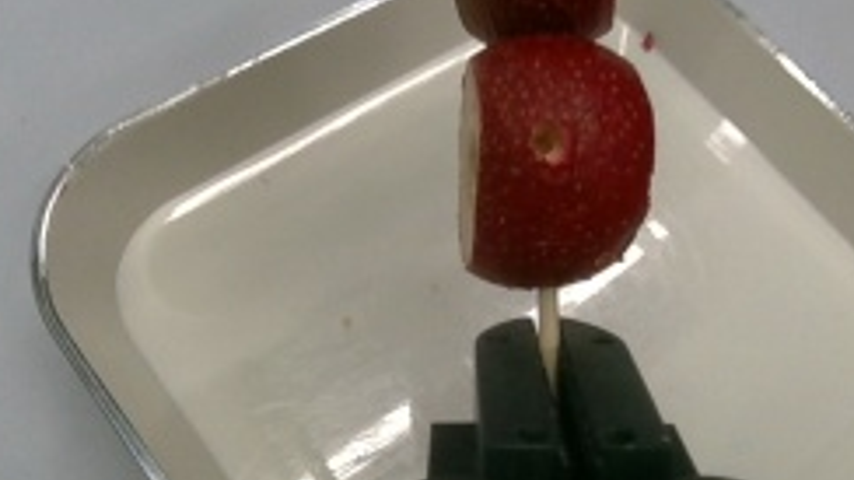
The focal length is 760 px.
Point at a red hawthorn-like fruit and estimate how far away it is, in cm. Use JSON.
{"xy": [554, 103], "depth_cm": 8.3}
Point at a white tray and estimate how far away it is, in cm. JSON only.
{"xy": [267, 310], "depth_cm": 14.3}
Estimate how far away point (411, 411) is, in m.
0.139
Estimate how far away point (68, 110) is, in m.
0.156
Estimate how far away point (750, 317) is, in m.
0.157
